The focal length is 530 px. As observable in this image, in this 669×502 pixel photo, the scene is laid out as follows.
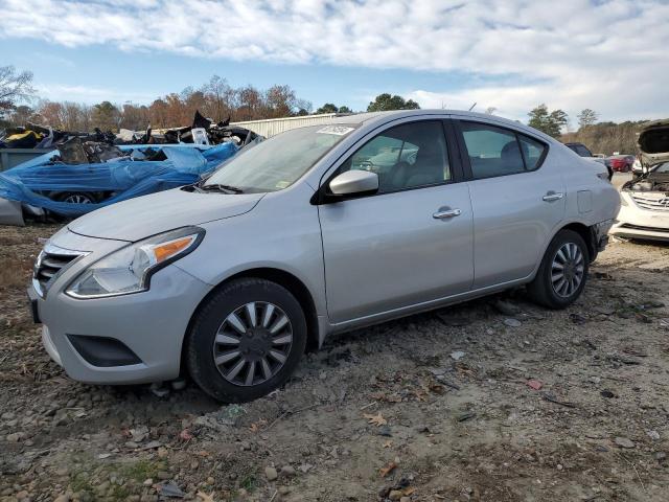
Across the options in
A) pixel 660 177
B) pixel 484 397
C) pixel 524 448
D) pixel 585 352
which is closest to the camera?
pixel 524 448

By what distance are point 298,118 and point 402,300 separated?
73.8 ft

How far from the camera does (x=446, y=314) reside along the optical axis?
4.56m

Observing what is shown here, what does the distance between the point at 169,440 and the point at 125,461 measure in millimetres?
260

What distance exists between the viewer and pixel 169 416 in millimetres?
2984

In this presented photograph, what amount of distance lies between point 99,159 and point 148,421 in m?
8.35

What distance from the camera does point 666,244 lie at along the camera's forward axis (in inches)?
324

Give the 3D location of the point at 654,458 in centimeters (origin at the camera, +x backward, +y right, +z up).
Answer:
(-257, 156, -101)

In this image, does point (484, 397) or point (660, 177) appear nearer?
point (484, 397)

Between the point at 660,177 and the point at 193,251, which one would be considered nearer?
the point at 193,251

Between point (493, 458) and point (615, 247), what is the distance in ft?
21.7

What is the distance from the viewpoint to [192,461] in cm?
255

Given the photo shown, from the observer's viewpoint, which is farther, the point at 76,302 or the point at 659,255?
the point at 659,255

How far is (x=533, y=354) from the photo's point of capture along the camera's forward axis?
3.87 meters

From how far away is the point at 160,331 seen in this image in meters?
2.72

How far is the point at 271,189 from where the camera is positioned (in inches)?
131

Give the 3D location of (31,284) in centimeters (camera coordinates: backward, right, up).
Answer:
(-323, -186, -21)

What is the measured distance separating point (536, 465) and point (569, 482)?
16 centimetres

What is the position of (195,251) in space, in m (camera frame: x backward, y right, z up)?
(-2.79, -0.73, 0.00)

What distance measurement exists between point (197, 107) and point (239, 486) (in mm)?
82656

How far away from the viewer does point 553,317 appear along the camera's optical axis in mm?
4547

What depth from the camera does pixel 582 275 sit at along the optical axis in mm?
4727

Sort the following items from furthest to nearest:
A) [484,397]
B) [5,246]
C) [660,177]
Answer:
[660,177] > [5,246] > [484,397]
